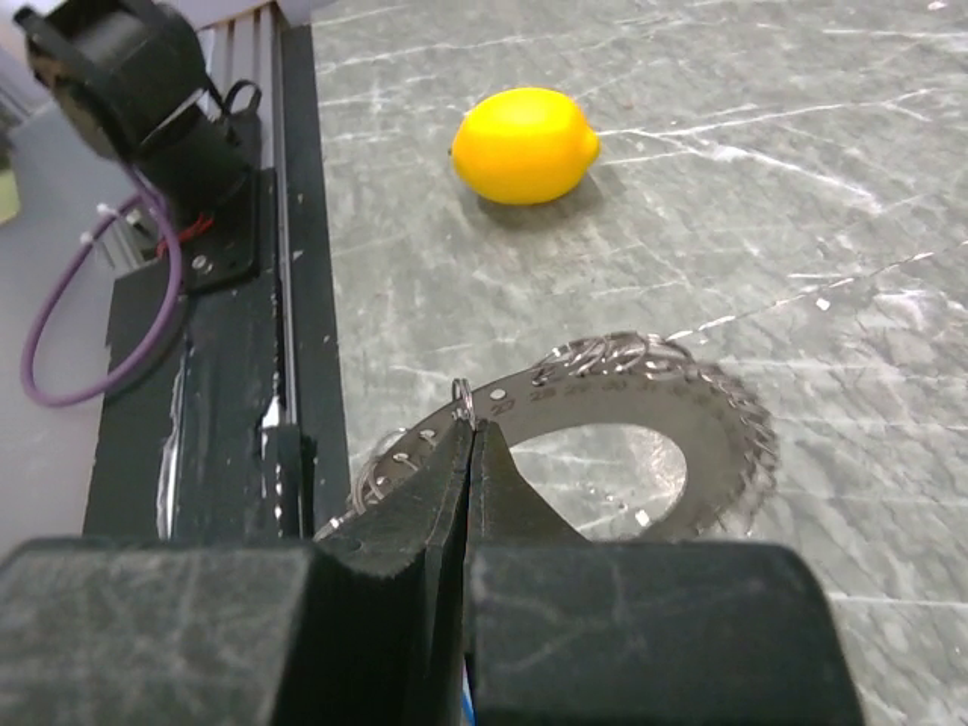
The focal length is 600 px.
Question: how wide the yellow lemon at pixel (525, 144) is? Answer in a sentence.
Answer: The width of the yellow lemon at pixel (525, 144) is 8.0 centimetres.

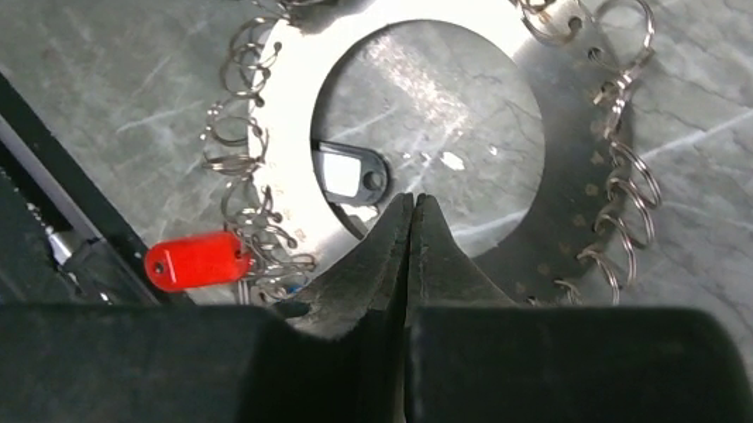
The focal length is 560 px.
Question: how wide the red key at pixel (207, 260) is? Answer in a sentence.
Answer: The width of the red key at pixel (207, 260) is 2.0 centimetres.

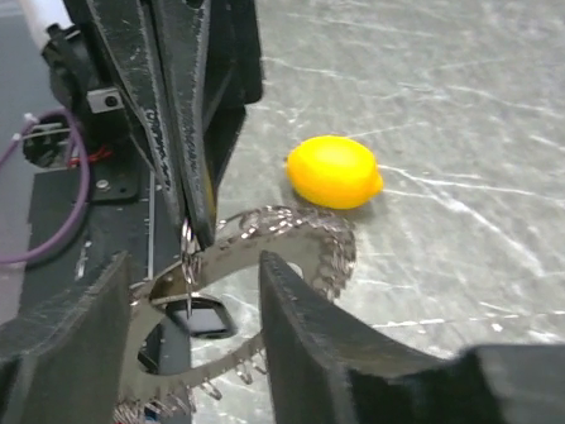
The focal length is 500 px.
Question: how wide the lemon at pixel (331, 170) is? Answer in a sentence.
Answer: The width of the lemon at pixel (331, 170) is 7.8 centimetres.

